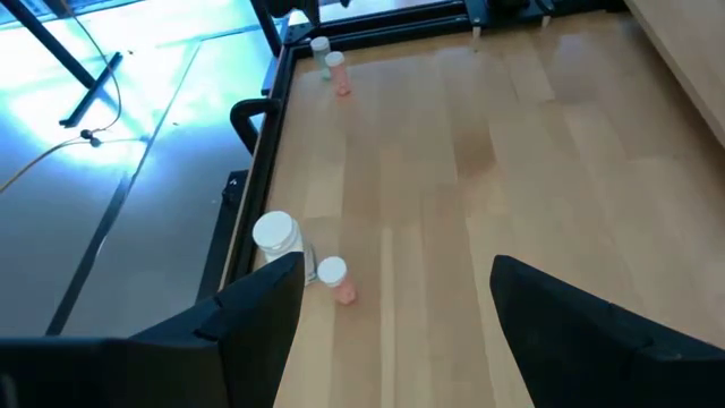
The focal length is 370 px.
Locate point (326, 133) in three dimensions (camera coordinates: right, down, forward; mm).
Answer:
(-56, -106, 526)

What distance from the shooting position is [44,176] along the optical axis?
80.91 inches

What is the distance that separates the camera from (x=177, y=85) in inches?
91.98

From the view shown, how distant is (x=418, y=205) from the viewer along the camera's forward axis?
42.6 cm

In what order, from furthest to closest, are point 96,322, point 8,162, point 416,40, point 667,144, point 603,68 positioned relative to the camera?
1. point 8,162
2. point 96,322
3. point 416,40
4. point 603,68
5. point 667,144

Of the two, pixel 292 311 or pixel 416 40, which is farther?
pixel 416 40

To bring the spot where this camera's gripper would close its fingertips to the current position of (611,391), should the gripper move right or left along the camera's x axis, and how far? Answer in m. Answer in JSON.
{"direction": "right", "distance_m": 0.031}

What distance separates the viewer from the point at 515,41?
56.8 cm

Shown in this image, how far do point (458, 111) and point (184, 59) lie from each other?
259.4cm

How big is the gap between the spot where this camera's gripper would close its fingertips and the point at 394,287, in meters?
0.272

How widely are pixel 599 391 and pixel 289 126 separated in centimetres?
53.3

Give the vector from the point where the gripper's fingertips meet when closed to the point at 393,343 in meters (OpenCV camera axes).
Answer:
(0.016, 0.109, 0.233)

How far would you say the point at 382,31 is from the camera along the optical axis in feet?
2.057

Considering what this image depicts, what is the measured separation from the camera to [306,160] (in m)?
0.502

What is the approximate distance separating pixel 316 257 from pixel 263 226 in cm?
8.9

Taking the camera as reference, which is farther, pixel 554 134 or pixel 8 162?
pixel 8 162

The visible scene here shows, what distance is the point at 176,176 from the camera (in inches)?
72.51

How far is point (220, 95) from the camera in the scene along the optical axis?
218.8cm

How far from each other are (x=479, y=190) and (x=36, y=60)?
383.3 centimetres

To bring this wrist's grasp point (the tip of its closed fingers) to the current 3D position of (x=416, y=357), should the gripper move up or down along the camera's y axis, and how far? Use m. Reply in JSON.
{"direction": "down", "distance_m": 0.117}

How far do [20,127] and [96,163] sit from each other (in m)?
0.889

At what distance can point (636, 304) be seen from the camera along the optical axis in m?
0.322

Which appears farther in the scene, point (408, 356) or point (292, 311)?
point (408, 356)

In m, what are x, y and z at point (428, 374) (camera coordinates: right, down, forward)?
(0.055, 0.147, 0.322)

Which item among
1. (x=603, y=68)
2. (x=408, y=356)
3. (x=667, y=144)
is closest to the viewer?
(x=408, y=356)

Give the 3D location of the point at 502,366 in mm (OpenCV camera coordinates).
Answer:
(118, 137, 314)

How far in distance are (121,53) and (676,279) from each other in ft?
11.328
